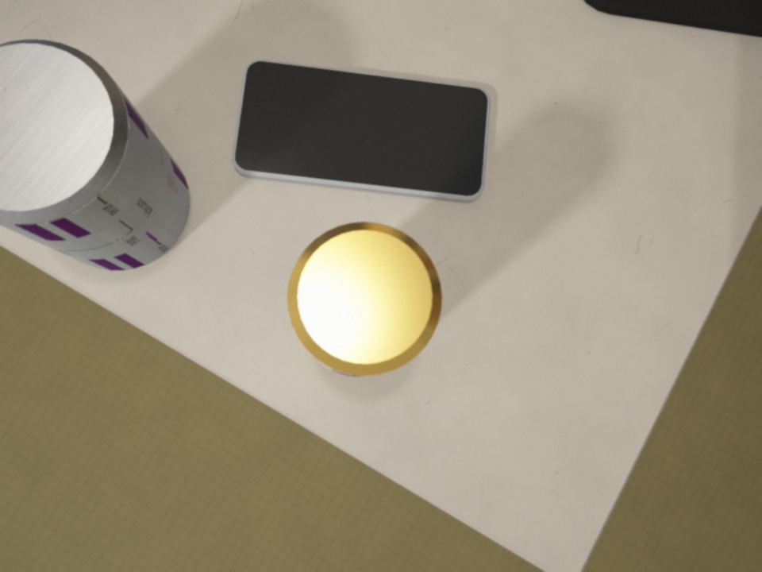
**Before I do anything, I need to know how wide the phone is. (Unit: meters) Leave out the unit.**
0.068

**Estimate the camera's range to the phone. (Unit: meters) Leave out the unit.**
0.351

**To grasp the can at (x=364, y=299), what opening width is needed? (Unit: meters) Leave out the unit.**
0.052

**What distance is there between the phone at (x=362, y=131) and the can at (x=364, y=299)? (Unit: meters) Leave out the unit.**
0.167

**From the image, estimate how long the phone really is. (Unit: meters) Leave out the unit.**
0.140

